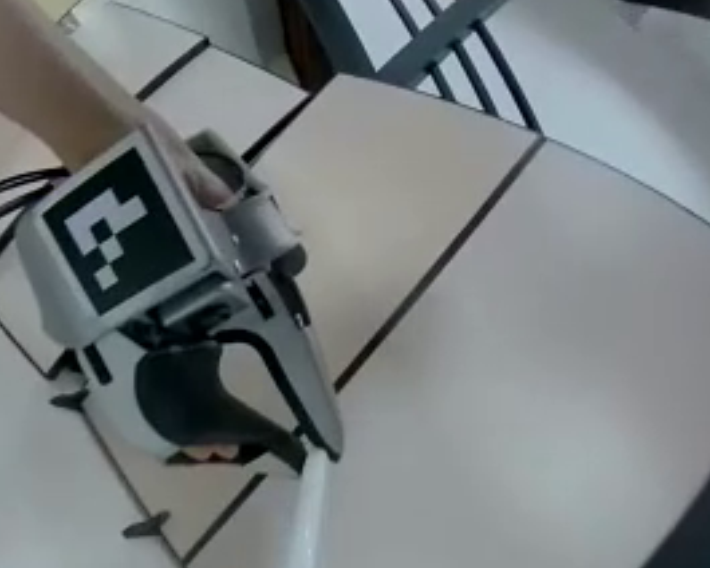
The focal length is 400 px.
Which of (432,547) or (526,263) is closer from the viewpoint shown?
(432,547)

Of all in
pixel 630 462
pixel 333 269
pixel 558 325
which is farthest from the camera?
pixel 333 269

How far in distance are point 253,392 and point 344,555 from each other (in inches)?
21.90

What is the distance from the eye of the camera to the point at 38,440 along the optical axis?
999 millimetres

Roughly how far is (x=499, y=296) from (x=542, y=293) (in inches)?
4.44

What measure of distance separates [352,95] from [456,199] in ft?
2.268

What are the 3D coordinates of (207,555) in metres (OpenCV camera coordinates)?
(-0.424, 0.789, 0.956)

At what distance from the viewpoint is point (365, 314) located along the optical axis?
3.929 ft

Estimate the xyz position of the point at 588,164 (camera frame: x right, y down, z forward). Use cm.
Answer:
(70.4, -38.7, 123.5)

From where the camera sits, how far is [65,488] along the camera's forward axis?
0.907 metres

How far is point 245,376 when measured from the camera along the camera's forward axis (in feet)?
3.975

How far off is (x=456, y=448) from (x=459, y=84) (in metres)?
2.020

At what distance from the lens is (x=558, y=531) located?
78.7cm

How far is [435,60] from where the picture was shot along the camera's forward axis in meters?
2.073

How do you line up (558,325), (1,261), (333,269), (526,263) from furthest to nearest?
1. (1,261)
2. (333,269)
3. (526,263)
4. (558,325)

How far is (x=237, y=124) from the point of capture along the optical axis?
1876 millimetres

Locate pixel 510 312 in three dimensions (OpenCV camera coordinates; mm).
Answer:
(411, 61, 1083)

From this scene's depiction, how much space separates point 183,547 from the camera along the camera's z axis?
0.984 meters

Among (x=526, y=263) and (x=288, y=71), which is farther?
(x=288, y=71)

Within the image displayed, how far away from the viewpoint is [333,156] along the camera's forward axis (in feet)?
5.033

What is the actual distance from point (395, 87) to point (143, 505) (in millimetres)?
1794

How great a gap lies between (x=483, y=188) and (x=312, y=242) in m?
0.560
